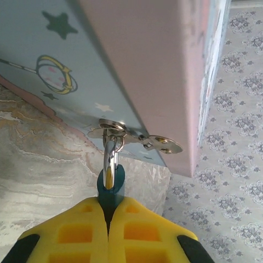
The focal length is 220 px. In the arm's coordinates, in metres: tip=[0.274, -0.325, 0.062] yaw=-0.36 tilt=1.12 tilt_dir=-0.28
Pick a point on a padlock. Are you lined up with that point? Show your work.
Padlock: at (111, 185)
Going straight down, the gripper lands at: (27, 184)
Error right in the image: about 0.000 m
Error up in the image: about 0.014 m
Image right, in the arm's axes = (cos(yaw), sin(yaw)) = (cos(-0.36), sin(-0.36)) = (0.936, -0.352)
Image up, in the arm's axes = (-sin(yaw), cos(yaw)) = (0.352, 0.936)
Move = error right * image right + error up * image up = 0.000 * (0.936, -0.352) + 0.014 * (0.352, 0.936) = (0.005, 0.013) m
Goal = tip + move = (0.274, -0.325) + (0.005, 0.013) = (0.279, -0.312) m
Length of the move = sqrt(0.005^2 + 0.013^2) = 0.014 m
Lined up (within 0.02 m)? 0.014 < 0.02, so yes
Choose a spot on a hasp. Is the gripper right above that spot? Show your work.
Hasp: at (137, 138)
Going straight down, the gripper lands at: (27, 184)
Error right in the image: about 0.020 m
Error up in the image: about 0.028 m
Image right, in the arm's axes = (cos(yaw), sin(yaw)) = (cos(-0.36), sin(-0.36)) = (0.936, -0.352)
Image up, in the arm's axes = (-sin(yaw), cos(yaw)) = (0.352, 0.936)
Move = error right * image right + error up * image up = 0.020 * (0.936, -0.352) + 0.028 * (0.352, 0.936) = (0.029, 0.019) m
Goal = tip + move = (0.274, -0.325) + (0.029, 0.019) = (0.303, -0.306) m
Length of the move = sqrt(0.029^2 + 0.019^2) = 0.035 m
Lined up (within 0.02 m)? 0.035 >= 0.02, so no
